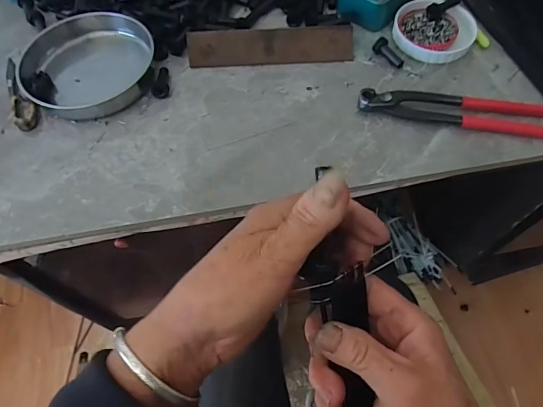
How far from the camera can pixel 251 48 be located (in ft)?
1.44

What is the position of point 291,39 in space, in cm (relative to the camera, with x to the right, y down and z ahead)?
(2.2, -18.3, 43.5)

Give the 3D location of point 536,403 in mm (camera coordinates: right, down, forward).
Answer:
(665, 502, 979)

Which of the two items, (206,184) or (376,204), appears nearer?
(206,184)

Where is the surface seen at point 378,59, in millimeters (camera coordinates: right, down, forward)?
(121, -164, 443)

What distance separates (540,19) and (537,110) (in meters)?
0.12

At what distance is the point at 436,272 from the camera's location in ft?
3.41

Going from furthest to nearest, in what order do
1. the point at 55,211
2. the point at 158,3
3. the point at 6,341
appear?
the point at 6,341 > the point at 158,3 > the point at 55,211

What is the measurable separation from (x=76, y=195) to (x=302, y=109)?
237 mm

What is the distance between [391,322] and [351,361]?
37mm

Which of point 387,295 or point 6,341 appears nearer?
point 387,295

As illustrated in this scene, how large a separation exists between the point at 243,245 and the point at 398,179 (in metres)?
0.21

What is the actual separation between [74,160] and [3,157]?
76 mm

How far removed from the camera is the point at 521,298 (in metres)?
1.08

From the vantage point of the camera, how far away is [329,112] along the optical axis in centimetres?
40.5

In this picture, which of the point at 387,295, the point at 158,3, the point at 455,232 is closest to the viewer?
the point at 387,295

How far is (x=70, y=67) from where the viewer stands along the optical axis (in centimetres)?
45.2

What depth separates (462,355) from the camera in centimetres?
100.4

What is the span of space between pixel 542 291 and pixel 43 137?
4.110ft

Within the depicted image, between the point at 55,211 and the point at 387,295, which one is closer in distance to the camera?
the point at 387,295

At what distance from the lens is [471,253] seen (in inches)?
37.87

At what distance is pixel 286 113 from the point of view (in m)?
0.41

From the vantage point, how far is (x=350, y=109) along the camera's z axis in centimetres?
40.6
